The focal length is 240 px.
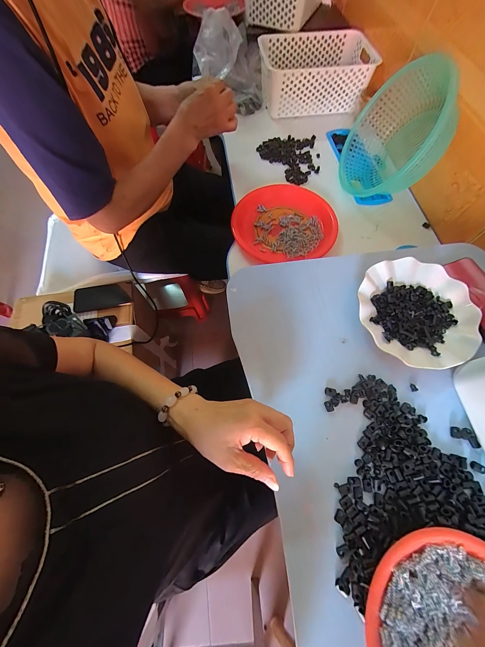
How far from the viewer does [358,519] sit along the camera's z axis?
0.963 feet

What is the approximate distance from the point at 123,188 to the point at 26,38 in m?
0.186

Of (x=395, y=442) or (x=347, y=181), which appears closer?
(x=395, y=442)

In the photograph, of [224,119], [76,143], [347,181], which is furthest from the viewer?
[347,181]

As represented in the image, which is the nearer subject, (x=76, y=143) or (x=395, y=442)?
(x=395, y=442)

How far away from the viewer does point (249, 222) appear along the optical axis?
0.562m

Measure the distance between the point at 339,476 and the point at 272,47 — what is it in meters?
0.977

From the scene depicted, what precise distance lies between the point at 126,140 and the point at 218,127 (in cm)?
19.9

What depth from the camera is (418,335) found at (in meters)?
0.368

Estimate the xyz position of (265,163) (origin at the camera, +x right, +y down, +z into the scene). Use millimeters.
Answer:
(61, -417, 621)

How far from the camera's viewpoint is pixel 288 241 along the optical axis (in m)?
0.519

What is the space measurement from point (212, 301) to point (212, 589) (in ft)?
3.216

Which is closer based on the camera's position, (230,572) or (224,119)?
(224,119)

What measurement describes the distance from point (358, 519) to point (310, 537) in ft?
0.207

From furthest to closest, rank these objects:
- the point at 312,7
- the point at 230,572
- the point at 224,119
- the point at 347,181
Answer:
the point at 230,572
the point at 312,7
the point at 347,181
the point at 224,119

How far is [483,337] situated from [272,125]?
683 millimetres

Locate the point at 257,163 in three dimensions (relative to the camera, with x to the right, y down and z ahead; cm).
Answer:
(4.1, -42.1, 62.7)

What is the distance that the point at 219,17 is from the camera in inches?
22.53

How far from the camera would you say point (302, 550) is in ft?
0.943

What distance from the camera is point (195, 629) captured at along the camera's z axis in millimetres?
691

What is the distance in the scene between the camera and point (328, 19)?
0.754 metres

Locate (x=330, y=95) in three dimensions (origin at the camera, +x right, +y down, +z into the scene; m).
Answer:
(0.235, -0.610, 0.636)

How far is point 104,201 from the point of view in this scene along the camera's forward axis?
0.427 m
